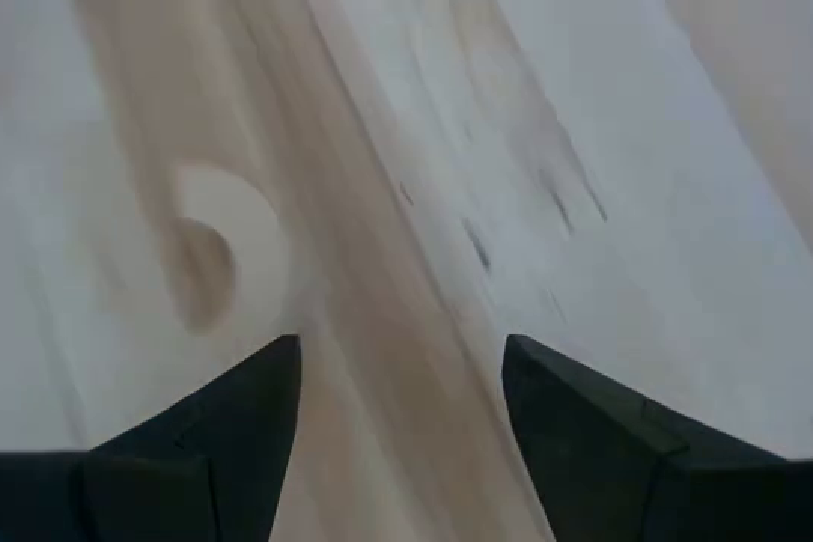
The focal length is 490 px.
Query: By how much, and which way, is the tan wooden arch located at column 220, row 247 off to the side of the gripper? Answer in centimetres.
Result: left: 5.7cm
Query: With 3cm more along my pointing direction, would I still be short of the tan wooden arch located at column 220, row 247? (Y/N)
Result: Y
